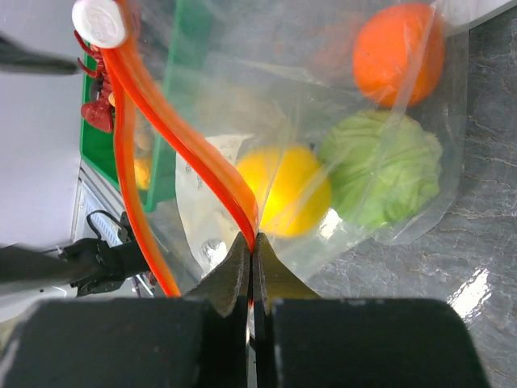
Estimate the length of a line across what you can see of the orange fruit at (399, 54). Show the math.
Physical size ≈ 6.4 cm
Edge pixels: (353, 54), (444, 54)
Size in the image = 444 - 353 = 91 px
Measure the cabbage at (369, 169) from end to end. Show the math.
Physical size ≈ 8.3 cm
Edge pixels: (330, 180), (441, 150)
Size in the image = √((441 - 330)² + (180 - 150)²) = 115 px
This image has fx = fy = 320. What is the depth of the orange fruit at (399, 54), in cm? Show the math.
Distance from the camera = focal length × physical size / size in the image = 320 × 6.4 / 91 = 22.5 cm
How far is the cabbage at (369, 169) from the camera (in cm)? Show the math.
Distance from the camera = focal length × physical size / size in the image = 320 × 8.3 / 115 = 23.1 cm
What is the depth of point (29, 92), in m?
0.59
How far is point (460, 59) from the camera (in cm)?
26.0
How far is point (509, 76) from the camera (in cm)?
24.2
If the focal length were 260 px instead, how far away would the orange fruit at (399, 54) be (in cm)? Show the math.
Distance from the camera = focal length × physical size / size in the image = 260 × 6.4 / 91 = 18.3 cm
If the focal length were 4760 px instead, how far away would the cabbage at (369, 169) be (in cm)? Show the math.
Distance from the camera = focal length × physical size / size in the image = 4760 × 8.3 / 115 = 343.5 cm
